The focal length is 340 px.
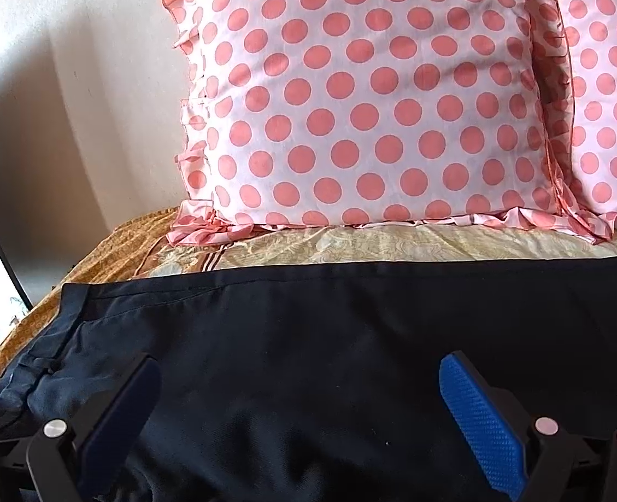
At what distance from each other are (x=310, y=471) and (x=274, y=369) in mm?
81

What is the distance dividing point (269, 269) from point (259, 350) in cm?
9.1

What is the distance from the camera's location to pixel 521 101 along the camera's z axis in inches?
11.46

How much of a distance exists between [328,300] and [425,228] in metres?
0.155

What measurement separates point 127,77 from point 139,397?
536 mm

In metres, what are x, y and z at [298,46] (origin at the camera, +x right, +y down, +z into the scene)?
(-0.009, -0.215, 0.308)

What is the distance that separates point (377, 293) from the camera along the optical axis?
0.252 metres

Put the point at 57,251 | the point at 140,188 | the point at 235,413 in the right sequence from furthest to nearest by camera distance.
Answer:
the point at 57,251 → the point at 140,188 → the point at 235,413

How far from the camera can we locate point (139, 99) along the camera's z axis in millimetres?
454

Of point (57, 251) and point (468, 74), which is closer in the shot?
point (468, 74)

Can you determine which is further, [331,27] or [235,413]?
[331,27]

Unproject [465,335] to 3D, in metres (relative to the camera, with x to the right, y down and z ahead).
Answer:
(0.106, 0.056, 0.204)

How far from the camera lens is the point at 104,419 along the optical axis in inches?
2.59

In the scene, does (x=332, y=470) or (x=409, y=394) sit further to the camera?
(x=409, y=394)

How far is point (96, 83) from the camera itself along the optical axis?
1.448 feet

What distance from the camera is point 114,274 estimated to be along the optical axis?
0.352 meters

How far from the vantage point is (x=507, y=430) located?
63mm

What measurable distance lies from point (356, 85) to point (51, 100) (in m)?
0.573

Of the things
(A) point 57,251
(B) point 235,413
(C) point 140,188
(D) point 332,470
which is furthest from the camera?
(A) point 57,251

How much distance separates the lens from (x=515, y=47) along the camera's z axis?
26.7 cm

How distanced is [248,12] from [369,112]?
180 mm

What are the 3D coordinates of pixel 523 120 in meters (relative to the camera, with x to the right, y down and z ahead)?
(0.236, -0.145, 0.296)

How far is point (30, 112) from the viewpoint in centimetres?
46.9
